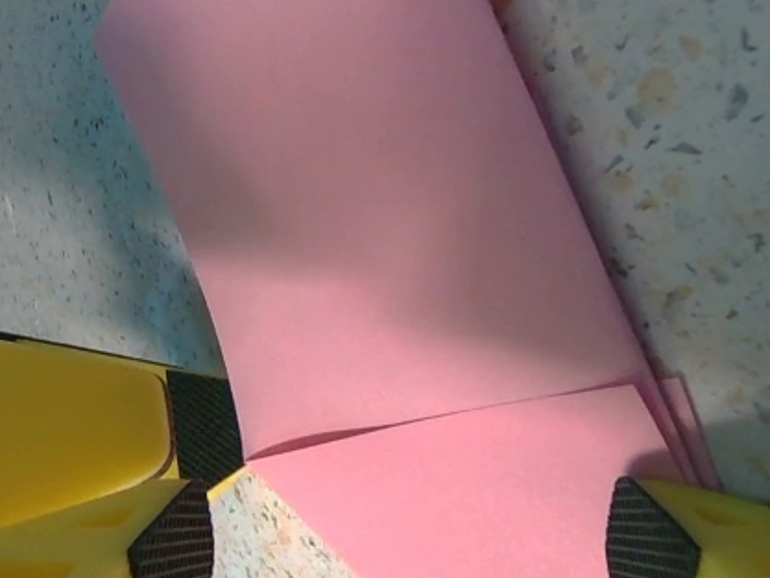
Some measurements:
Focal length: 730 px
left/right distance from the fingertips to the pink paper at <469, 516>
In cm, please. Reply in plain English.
Probably 1.0 cm to the right.
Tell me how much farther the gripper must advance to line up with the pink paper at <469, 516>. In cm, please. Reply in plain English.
Around 1.7 cm to go.
